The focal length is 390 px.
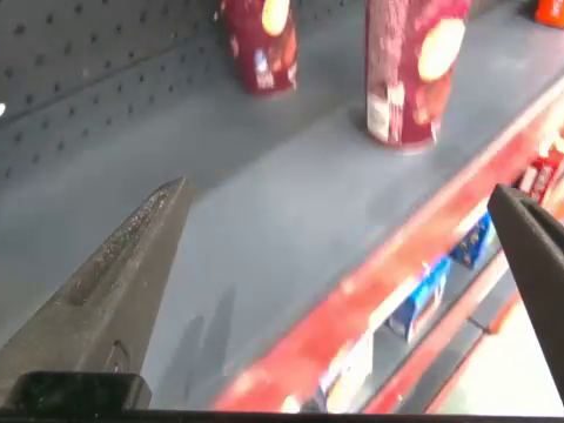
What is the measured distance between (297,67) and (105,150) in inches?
9.27

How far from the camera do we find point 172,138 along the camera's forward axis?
1.270ft

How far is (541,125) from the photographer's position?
0.383 m

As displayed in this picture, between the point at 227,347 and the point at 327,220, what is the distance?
0.117m

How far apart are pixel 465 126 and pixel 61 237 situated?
36.8 centimetres

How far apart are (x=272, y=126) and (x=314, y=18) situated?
0.224 m

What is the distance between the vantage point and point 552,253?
0.294 feet

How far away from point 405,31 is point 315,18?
0.271 metres

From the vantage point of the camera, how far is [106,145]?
1.279 feet

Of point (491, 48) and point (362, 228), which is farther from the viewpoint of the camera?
point (491, 48)

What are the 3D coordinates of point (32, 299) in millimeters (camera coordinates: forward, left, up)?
(274, 171, -60)

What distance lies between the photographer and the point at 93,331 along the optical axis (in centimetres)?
7.4

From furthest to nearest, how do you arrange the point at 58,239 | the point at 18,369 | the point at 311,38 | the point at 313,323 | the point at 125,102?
the point at 311,38 → the point at 125,102 → the point at 58,239 → the point at 313,323 → the point at 18,369

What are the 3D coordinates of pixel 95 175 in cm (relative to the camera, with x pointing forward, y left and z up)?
(35.8, 16.7, 3.2)

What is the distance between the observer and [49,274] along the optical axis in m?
0.287

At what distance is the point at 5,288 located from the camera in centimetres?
28.3

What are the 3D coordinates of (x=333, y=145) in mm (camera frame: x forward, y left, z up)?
(357, -49, 62)

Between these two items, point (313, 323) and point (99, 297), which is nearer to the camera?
point (99, 297)

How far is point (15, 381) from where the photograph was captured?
0.214 feet

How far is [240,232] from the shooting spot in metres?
0.293

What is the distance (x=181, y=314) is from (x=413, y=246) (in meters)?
0.173

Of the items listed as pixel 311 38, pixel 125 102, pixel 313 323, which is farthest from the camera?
pixel 311 38
